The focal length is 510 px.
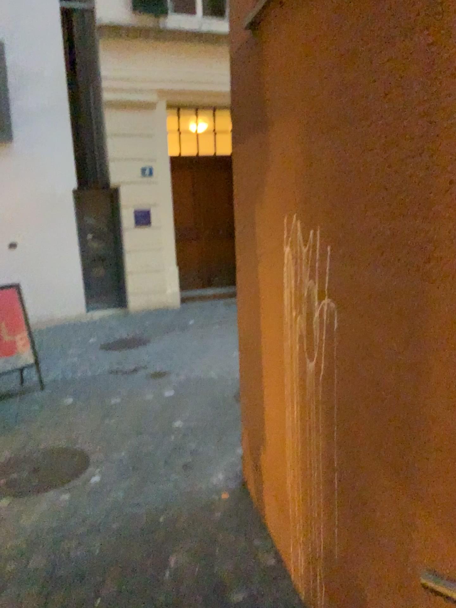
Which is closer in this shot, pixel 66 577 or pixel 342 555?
pixel 342 555

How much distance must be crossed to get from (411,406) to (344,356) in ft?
1.20

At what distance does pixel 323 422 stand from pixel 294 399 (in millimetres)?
279

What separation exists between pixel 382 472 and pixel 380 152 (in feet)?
2.82

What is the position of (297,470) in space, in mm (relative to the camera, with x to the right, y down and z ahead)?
(291, 719, 2105)

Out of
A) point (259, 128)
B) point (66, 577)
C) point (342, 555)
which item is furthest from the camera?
point (66, 577)

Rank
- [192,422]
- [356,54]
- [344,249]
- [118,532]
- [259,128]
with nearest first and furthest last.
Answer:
1. [356,54]
2. [344,249]
3. [259,128]
4. [118,532]
5. [192,422]

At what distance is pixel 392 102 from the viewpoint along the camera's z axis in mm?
1215

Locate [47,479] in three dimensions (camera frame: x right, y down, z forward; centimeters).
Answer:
(-119, 121, 335)

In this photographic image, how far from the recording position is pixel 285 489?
2297 mm

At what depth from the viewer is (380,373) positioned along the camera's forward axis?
1.37m

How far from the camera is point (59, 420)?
4.39 m

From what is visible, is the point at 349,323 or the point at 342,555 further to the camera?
the point at 342,555

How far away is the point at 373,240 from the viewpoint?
4.44 ft

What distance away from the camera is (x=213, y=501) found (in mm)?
2982

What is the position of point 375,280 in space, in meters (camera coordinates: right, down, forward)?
(0.40, -0.05, 1.36)

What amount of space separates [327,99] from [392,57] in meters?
0.36

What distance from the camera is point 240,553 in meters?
2.52

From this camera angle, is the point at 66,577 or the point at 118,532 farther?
the point at 118,532

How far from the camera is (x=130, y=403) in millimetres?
4641

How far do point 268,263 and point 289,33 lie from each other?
0.92m

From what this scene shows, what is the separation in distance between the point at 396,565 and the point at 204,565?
1356 millimetres

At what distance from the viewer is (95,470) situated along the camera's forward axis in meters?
3.42
